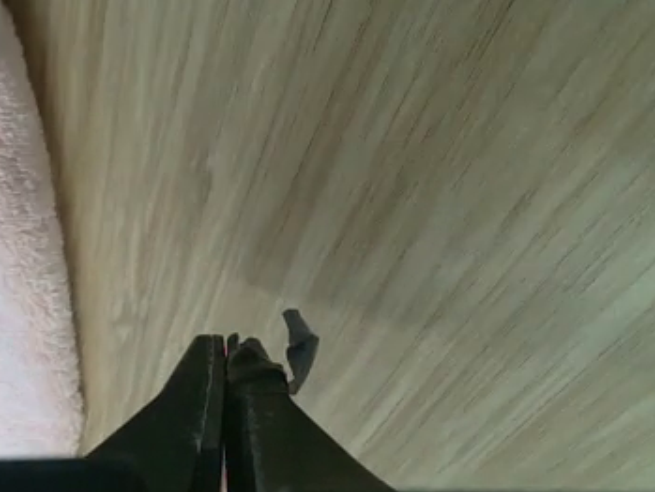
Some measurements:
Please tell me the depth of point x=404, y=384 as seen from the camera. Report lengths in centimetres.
Roughly 16.4 cm.
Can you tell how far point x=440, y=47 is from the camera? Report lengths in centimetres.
Roughly 11.4 cm.
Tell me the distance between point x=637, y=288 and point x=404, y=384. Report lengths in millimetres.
Roughly 55 mm.
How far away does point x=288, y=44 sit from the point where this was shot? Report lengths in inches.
Roughly 4.8 in.
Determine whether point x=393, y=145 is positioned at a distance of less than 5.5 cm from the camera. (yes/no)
No.
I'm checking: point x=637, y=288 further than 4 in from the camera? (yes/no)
Yes.
